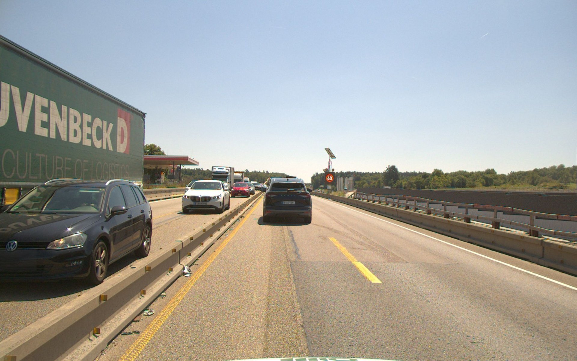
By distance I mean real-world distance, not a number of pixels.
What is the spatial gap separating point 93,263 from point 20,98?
4758 mm

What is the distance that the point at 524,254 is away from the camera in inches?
431

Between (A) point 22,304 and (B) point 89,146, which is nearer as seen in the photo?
(A) point 22,304

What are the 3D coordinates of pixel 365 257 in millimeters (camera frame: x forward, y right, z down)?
(9940, 1480, 1549)

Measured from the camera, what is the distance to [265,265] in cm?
889

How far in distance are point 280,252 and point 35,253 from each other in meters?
5.13

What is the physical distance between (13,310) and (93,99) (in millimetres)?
9244

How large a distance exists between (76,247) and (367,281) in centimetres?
435

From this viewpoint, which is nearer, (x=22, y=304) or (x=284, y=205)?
(x=22, y=304)

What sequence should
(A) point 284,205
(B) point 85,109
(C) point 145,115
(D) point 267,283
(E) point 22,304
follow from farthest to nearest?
(C) point 145,115 → (A) point 284,205 → (B) point 85,109 → (D) point 267,283 → (E) point 22,304

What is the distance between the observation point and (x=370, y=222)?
19132mm

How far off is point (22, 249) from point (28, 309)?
136cm

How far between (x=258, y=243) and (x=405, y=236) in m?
4.63

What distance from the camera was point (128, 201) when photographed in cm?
913

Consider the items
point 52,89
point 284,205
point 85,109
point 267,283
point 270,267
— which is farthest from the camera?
point 284,205

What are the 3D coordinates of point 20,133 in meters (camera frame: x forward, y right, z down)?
(9.94, -5.59, -0.86)

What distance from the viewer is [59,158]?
38.6ft

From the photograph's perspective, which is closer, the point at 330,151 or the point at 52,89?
the point at 52,89

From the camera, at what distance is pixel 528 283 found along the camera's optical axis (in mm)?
7767

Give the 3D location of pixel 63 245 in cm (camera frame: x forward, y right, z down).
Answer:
(690, -326, 92)

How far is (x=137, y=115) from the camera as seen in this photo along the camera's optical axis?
708 inches

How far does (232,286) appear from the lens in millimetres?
7146

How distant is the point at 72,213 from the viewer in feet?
25.3
